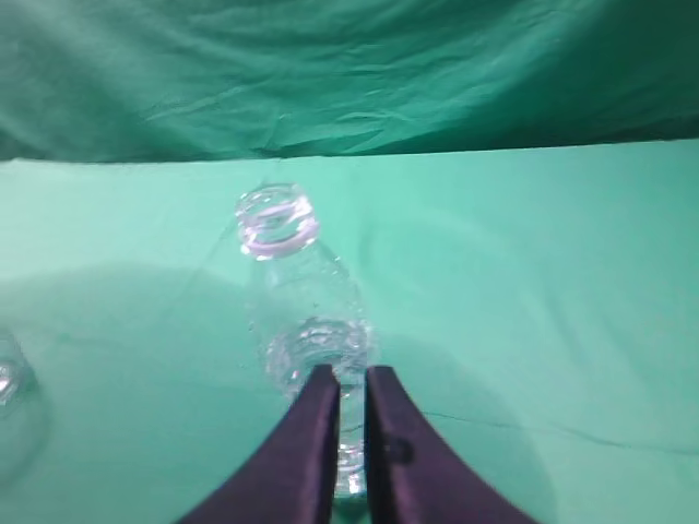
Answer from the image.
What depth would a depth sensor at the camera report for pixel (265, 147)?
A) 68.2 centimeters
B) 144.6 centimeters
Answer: A
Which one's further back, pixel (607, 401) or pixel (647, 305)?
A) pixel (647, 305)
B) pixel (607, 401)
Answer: A
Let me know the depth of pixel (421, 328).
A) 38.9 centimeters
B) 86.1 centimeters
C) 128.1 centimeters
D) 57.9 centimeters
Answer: A
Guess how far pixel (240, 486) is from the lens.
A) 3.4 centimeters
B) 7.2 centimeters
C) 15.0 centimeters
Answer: B
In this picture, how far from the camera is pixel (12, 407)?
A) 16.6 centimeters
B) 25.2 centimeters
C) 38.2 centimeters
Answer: C
